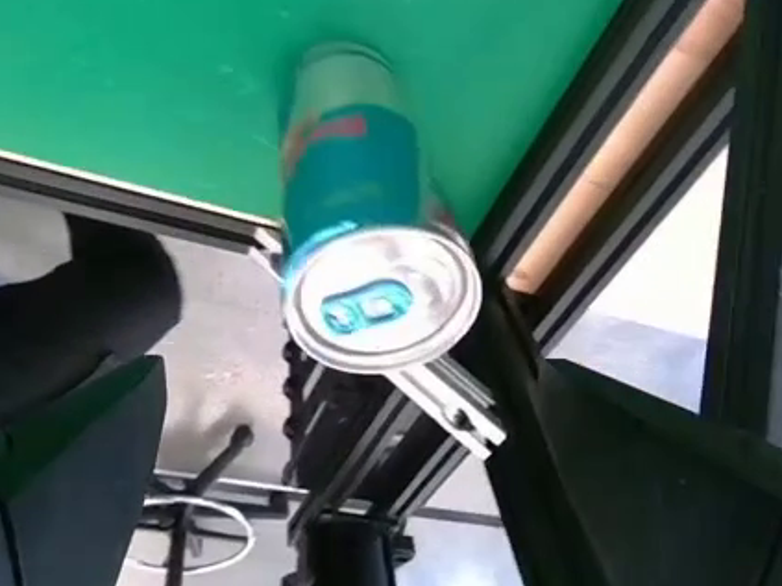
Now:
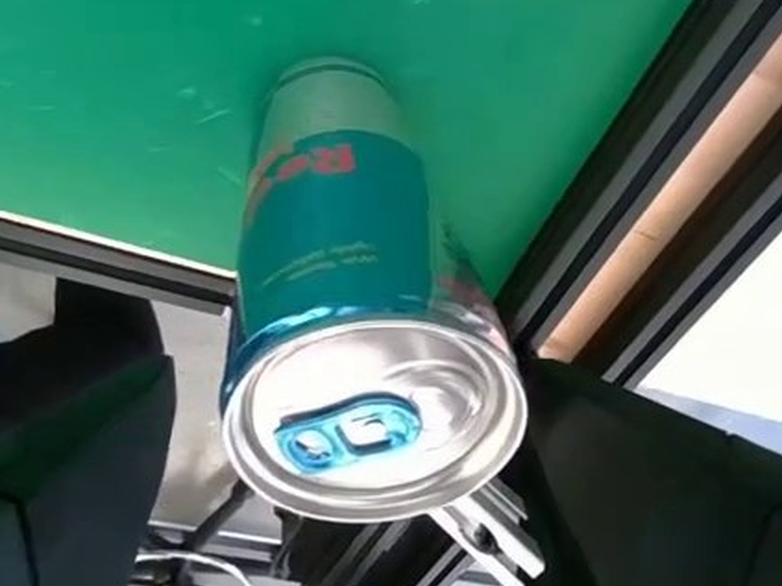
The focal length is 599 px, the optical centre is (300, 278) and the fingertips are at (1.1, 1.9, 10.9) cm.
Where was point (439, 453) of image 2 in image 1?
[428, 319]
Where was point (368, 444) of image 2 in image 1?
[379, 316]
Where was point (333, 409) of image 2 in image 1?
[357, 291]
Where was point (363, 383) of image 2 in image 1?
[377, 273]
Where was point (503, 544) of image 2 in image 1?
[475, 421]
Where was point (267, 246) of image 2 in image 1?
[312, 187]
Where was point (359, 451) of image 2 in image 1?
[372, 322]
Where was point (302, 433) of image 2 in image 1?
[336, 308]
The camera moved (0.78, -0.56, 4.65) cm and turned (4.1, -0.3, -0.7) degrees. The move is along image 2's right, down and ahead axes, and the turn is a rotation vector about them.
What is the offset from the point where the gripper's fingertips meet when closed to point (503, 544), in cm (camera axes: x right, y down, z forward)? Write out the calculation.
Match in image 1: (475, 421)
Lens distortion: small
With the camera's turn undone = (475, 421) rotated by (-4.1, 0.3, 0.7) degrees = (480, 470)
Parallax in y = 470 − 544 = -74 px
Pixels from centre = 470 − 278 = 192 px
Depth = (focal length × move down − pixels from centre × move ahead) / parallax = (599 × (-0.56) − 192 × 4.65) / (-74) = (-335.44 − 892.8) / (-74) = -1228.24 / (-74) = 16.6 cm
Right of the camera = (x − centre x) × depth / focal length = (503 − 300) × 16.6 / 599 = 5.6 cm
Down from the camera = (y − centre y) × depth / focal length = (544 − 278) × 16.6 / 599 = 7.4 cm
From the fingertips = (right, down, depth) − fingertips = (5.6, 7.4, 16.6) − (1.1, 1.9, 10.9) = (4.5, 5.5, 5.7) cm
Would closing now pinch that exact spot? no
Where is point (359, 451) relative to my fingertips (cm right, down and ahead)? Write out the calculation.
Match in image 1: (372, 322)
Lens distortion: small
With the camera's turn undone = (372, 322) rotated by (-4.1, 0.3, 0.7) degrees = (375, 366)
Parallax in y = 366 − 451 = -85 px
Pixels from centre = 366 − 278 = 88 px
Depth = (focal length × move down − pixels from centre × move ahead) / parallax = (599 × (-0.56) − 88 × 4.65) / (-85) = (-335.44 − 409.2) / (-85) = -744.64 / (-85) = 8.8 cm
Right of the camera = (x − centre x) × depth / focal length = (359 − 300) × 8.8 / 599 = 0.9 cm
Down from the camera = (y − centre y) × depth / focal length = (451 − 278) × 8.8 / 599 = 2.5 cm
From the fingertips = (right, down, depth) − fingertips = (0.9, 2.5, 8.8) − (1.1, 1.9, 10.9) = (-0.2, 0.6, -2.1) cm
Would closing now pinch that exact spot? yes
